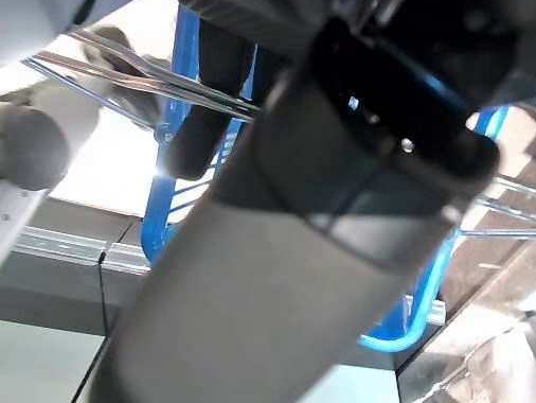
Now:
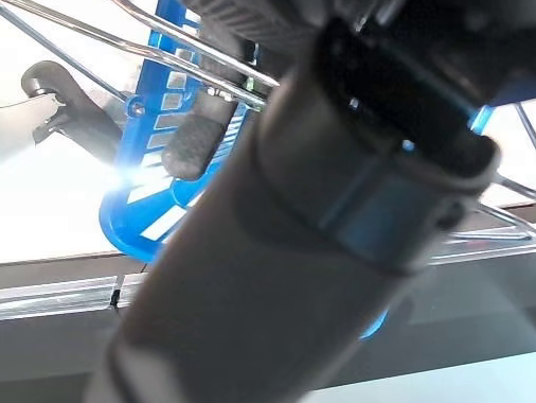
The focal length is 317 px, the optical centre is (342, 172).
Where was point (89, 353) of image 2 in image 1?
[68, 287]
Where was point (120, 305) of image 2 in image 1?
[103, 266]
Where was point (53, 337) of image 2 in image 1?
[45, 270]
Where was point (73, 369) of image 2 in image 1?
[51, 292]
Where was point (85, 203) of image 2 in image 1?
[95, 176]
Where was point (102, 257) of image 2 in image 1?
[93, 213]
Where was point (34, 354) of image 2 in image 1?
[25, 276]
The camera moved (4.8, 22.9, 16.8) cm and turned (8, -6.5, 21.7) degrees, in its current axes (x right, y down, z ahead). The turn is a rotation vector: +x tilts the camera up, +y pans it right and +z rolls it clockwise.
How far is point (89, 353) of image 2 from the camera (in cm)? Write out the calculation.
Match in image 1: (68, 287)
Lens distortion: small
With the camera's turn undone = (68, 287) rotated by (-8, 6.5, -21.7) degrees = (174, 417)
Disparity in x = 174 - 89 = 85 px
Pixels from centre = 174 - 342 = -168 px
Depth = (focal length * move right - pixels from centre * move ahead) / disparity = (317 * 4.8 - (-168) * 16.8) / 85 = (1521.6 - (-2822.4)) / 85 = 4344 / 85 = 51.1 cm
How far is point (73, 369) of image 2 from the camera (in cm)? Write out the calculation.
Match in image 1: (51, 292)
Lens distortion: small
With the camera's turn undone = (51, 292) rotated by (-8, 6.5, -21.7) degrees = (160, 427)
Disparity in x = 160 - 73 = 87 px
Pixels from centre = 160 - 342 = -182 px
Depth = (focal length * move right - pixels from centre * move ahead) / disparity = (317 * 4.8 - (-182) * 16.8) / 87 = (1521.6 - (-3057.6)) / 87 = 4579.2 / 87 = 52.6 cm
